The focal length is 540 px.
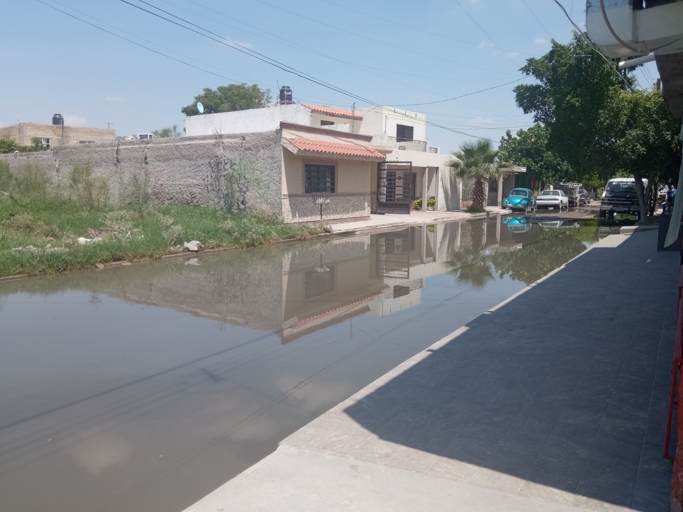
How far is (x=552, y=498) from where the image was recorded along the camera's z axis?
3.56 metres

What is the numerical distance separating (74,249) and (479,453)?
12239 millimetres

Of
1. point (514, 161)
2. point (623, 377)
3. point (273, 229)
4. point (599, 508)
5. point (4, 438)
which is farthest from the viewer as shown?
point (514, 161)

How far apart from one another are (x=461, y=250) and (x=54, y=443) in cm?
1458

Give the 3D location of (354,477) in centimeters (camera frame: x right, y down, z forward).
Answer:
(9, 158, 388)

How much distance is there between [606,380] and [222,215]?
56.6 ft

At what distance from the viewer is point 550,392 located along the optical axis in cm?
531

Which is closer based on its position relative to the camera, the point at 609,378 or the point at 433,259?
the point at 609,378

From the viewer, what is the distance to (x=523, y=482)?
375 centimetres

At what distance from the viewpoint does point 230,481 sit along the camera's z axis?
3873mm

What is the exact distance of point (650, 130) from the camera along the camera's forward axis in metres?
24.1

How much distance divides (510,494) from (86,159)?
27671 millimetres

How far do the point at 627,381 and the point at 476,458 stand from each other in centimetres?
238

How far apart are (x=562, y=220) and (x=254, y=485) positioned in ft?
99.0

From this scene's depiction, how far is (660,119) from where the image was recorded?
2378cm

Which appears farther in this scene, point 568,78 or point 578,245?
point 568,78

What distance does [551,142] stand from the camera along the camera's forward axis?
2772 centimetres

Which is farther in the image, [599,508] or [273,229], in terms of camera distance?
[273,229]

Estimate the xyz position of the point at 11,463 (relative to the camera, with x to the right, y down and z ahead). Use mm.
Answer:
(-2650, 1665, 4359)

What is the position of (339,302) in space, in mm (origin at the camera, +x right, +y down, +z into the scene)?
(-35, 865, 10172)

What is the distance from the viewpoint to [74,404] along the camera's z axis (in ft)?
18.0

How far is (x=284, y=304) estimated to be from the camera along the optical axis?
388 inches

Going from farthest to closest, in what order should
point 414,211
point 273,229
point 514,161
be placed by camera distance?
point 514,161 > point 414,211 > point 273,229
